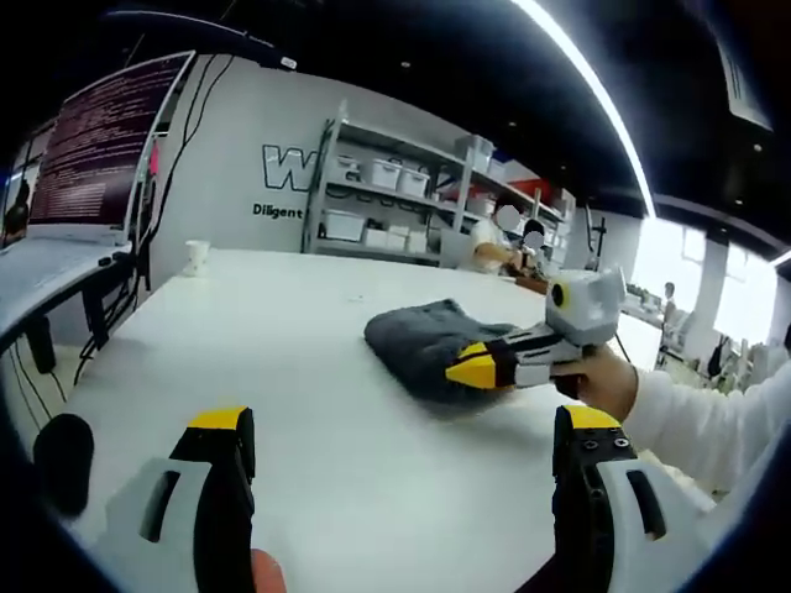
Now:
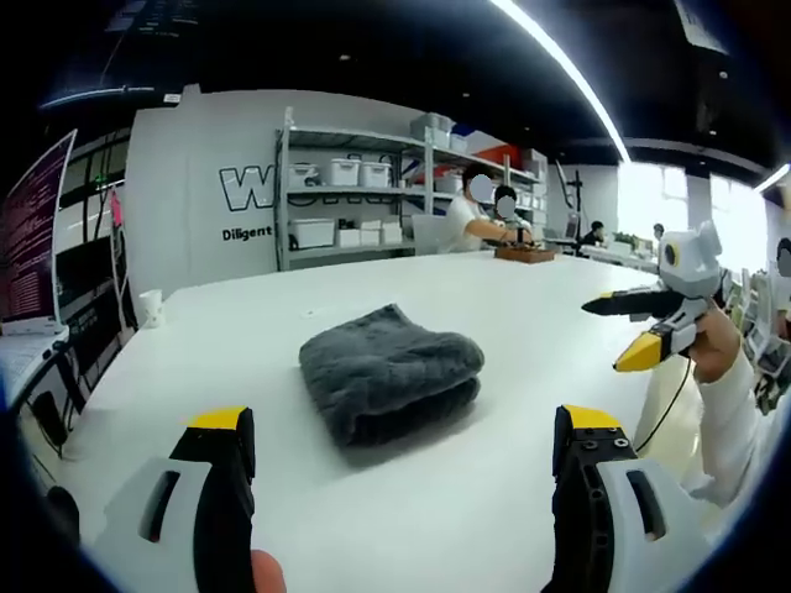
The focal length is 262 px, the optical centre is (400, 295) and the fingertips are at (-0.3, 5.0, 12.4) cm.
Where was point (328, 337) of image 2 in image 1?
[400, 315]
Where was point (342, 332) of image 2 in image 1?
[412, 313]
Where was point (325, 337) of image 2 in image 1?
[397, 314]
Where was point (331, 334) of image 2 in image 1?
[402, 312]
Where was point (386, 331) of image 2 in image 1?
[451, 318]
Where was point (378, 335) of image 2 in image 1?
[446, 319]
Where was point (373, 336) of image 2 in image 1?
[442, 319]
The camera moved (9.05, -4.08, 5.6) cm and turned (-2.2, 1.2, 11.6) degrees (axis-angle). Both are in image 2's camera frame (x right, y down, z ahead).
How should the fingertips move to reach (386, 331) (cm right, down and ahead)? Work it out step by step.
Match in image 1: (451, 318)
Lens distortion: small
Corrected for the turn = (451, 318) rotated by (2.2, -1.2, -11.6) degrees = (448, 298)
Parallax in x = 448 - 386 = 62 px
Pixels from centre = 448 - 400 = 48 px
Depth = (focal length × move right - pixels from centre × move ahead) / parallax = (262 × 9.05 - 48 × 5.6) / 62 = (2371.1 - 268.8) / 62 = 2102.3 / 62 = 33.9 cm
Right of the camera = (x - centre x) × depth / focal length = (386 - 400) × 33.9 / 262 = -1.8 cm
Down from the camera = (y - centre y) × depth / focal length = (331 - 295) × 33.9 / 262 = 4.7 cm
Offset = (right, down, depth) - fingertips = (-1.8, 4.7, 33.9) - (-0.3, 5.0, 12.4) = (-1.5, -0.3, 21.5) cm
Would closing now pinch that exact spot? no
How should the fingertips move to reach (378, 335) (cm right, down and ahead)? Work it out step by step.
Match in image 1: (446, 319)
Lens distortion: small
Corrected for the turn = (446, 319) rotated by (2.2, -1.2, -11.6) degrees = (443, 300)
Parallax in x = 443 - 378 = 65 px
Pixels from centre = 443 - 400 = 43 px
Depth = (focal length × move right - pixels from centre × move ahead) / parallax = (262 × 9.05 - 43 × 5.6) / 65 = (2371.1 - 240.8) / 65 = 2130.3 / 65 = 32.8 cm
Right of the camera = (x - centre x) × depth / focal length = (378 - 400) × 32.8 / 262 = -2.8 cm
Down from the camera = (y - centre y) × depth / focal length = (335 - 295) × 32.8 / 262 = 5.0 cm
Offset = (right, down, depth) - fingertips = (-2.8, 5.0, 32.8) - (-0.3, 5.0, 12.4) = (-2.5, 0.0, 20.4) cm
Would closing now pinch that exact spot? no
